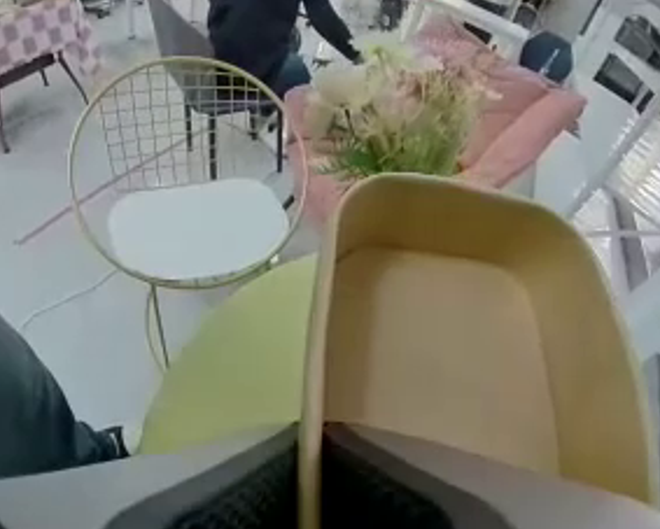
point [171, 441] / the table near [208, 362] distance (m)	0.1
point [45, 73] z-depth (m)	1.9
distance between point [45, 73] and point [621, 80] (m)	6.7
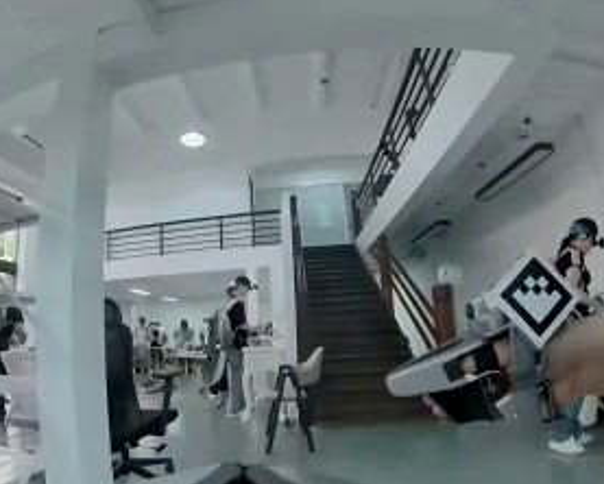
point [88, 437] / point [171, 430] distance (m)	1.8
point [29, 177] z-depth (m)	5.4
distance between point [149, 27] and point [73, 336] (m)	1.5
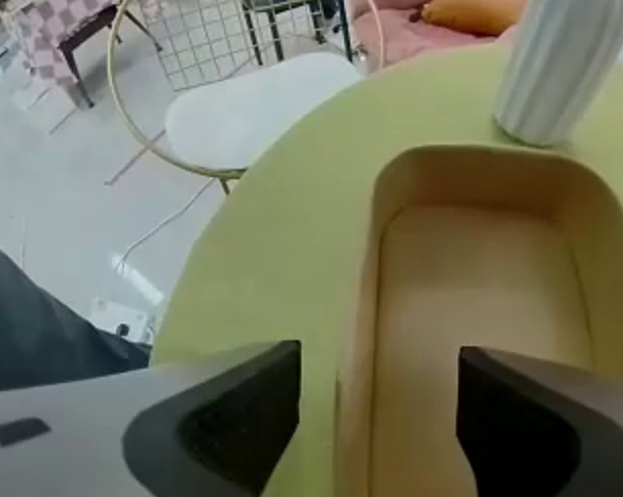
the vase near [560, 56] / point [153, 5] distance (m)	2.1
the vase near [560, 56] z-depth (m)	0.1
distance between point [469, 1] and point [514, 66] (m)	0.8
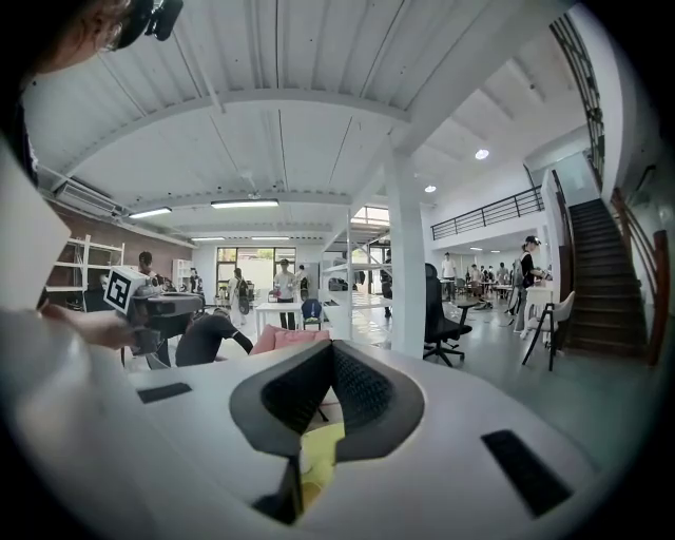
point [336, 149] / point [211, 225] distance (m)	4.4
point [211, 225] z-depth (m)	4.0
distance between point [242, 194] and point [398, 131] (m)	2.7
